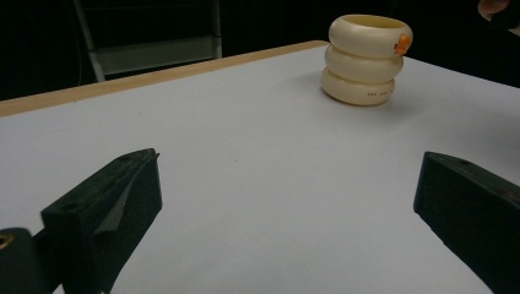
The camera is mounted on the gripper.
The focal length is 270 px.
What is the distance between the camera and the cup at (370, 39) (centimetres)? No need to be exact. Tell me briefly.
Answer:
The camera sees the cup at (370, 39) at a depth of 31 cm.
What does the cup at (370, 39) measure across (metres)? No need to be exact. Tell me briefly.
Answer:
The real width of the cup at (370, 39) is roughly 0.10 m.
